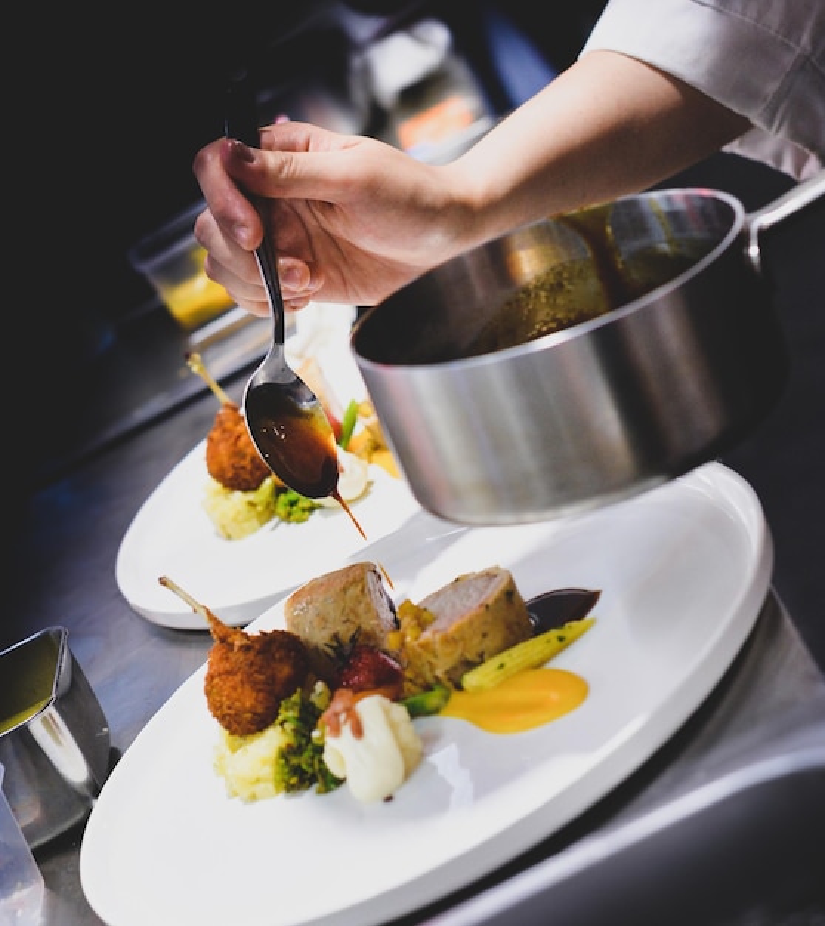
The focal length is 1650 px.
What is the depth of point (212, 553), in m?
0.944
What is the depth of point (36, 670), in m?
0.794
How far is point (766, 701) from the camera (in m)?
0.573
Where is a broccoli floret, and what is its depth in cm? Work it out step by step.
Position in the image: (303, 744)
Edges: (302, 691), (303, 790)
Size in pixels = √((303 - 302)² + (790 - 691)²) = 99 px
Real size ≈ 4.0 cm
Distance = focal length · real size / size in pixels = 1650 · 4.0 / 99 = 66.7 cm
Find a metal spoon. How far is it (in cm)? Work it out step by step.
Position in the image: (275, 380)
Edges: (234, 82), (308, 496)
Size in pixels = √((308 - 234)² + (496 - 82)²) = 421 px
Real size ≈ 19.0 cm
Distance = focal length · real size / size in pixels = 1650 · 19.0 / 421 = 74.5 cm
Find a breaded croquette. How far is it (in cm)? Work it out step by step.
Position in the image: (247, 670)
Edges: (164, 576), (277, 715)
Size in pixels = √((277 - 164)² + (715 - 576)²) = 179 px
Real size ≈ 7.5 cm
Distance = focal length · real size / size in pixels = 1650 · 7.5 / 179 = 69.1 cm
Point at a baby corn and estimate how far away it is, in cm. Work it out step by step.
Position in the image: (524, 656)
Edges: (462, 687), (595, 620)
Size in pixels = √((595 - 462)² + (687 - 620)²) = 149 px
Real size ≈ 5.9 cm
Distance = focal length · real size / size in pixels = 1650 · 5.9 / 149 = 65.3 cm
